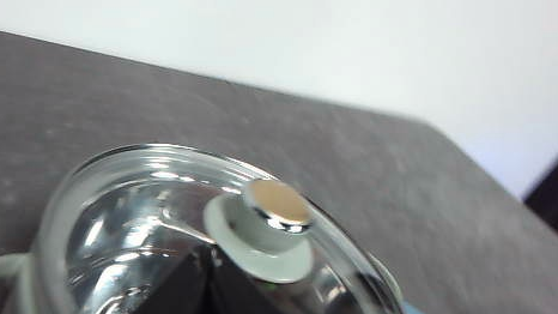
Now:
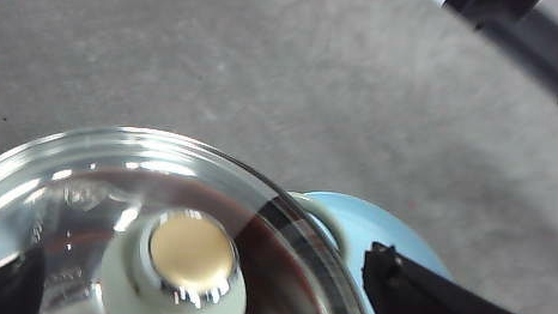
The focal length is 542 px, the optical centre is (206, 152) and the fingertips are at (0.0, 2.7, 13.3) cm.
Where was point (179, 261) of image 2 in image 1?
[270, 204]
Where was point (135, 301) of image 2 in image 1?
[231, 233]
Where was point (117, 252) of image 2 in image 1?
[218, 204]
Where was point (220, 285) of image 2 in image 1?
[296, 225]
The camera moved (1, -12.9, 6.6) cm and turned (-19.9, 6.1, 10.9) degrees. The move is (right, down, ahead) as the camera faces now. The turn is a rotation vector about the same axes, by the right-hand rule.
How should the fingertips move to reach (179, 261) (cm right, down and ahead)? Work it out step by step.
Match in image 1: (270, 204)
Lens distortion: small
With the camera's turn undone = (270, 204) rotated by (19.9, -6.1, -10.9) degrees = (203, 6)
Shift in y = 6 - 261 = -255 px
Pixels from centre = 6 - 152 = -146 px
Depth = (focal length × move down - pixels from centre × move ahead) / shift = (542 × (-12.9) - (-146) × 6.6) / (-255) = (-6991.8 - (-963.6)) / (-255) = -6028.2 / (-255) = 23.6 cm
Right of the camera = (x - centre x) × depth / focal length = (179 - 206) × 23.6 / 542 = -1.2 cm
Down from the camera = (y - centre y) × depth / focal length = (261 - 152) × 23.6 / 542 = 4.7 cm
Offset = (right, down, depth) - fingertips = (-1.2, 4.7, 23.6) - (0.0, 2.7, 13.3) = (-1.2, 2.0, 10.3) cm
Between the fingers? no
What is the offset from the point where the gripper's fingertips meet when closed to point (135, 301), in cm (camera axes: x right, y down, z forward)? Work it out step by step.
Match in image 1: (231, 233)
Lens distortion: small
With the camera's turn undone = (231, 233) rotated by (19.9, -6.1, -10.9) degrees = (170, 43)
Shift in y = 43 - 301 = -258 px
Pixels from centre = 43 - 152 = -109 px
Depth = (focal length × move down - pixels from centre × move ahead) / shift = (542 × (-12.9) - (-109) × 6.6) / (-258) = (-6991.8 - (-719.4)) / (-258) = -6272.4 / (-258) = 24.3 cm
Right of the camera = (x - centre x) × depth / focal length = (135 - 206) × 24.3 / 542 = -3.2 cm
Down from the camera = (y - centre y) × depth / focal length = (301 - 152) × 24.3 / 542 = 6.7 cm
Offset = (right, down, depth) - fingertips = (-3.2, 6.7, 24.3) - (0.0, 2.7, 13.3) = (-3.2, 4.0, 11.0) cm
Between the fingers? no
